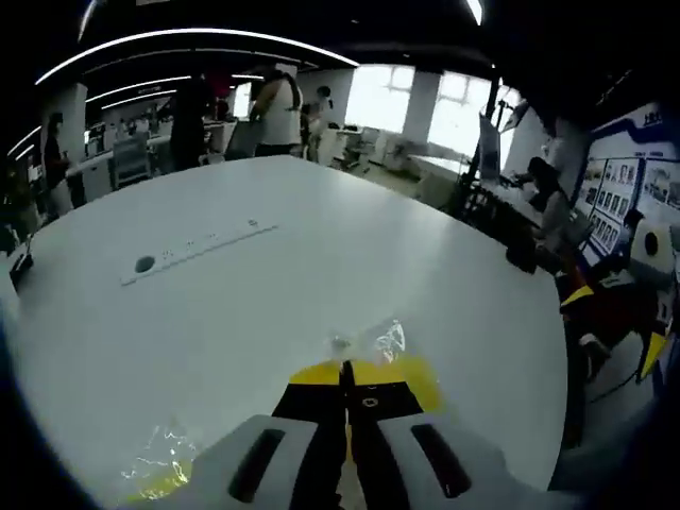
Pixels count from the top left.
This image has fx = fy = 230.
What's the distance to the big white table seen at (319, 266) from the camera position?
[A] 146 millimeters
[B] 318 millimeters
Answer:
B
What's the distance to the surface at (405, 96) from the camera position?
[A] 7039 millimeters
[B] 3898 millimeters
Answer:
B
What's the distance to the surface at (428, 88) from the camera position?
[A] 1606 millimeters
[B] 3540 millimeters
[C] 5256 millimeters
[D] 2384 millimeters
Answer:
B
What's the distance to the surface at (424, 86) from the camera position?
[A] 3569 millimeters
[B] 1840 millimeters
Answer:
A
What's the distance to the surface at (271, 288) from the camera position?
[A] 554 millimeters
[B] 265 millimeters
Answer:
B
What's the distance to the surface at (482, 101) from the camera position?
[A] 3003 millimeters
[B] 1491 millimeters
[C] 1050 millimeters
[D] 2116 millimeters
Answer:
A
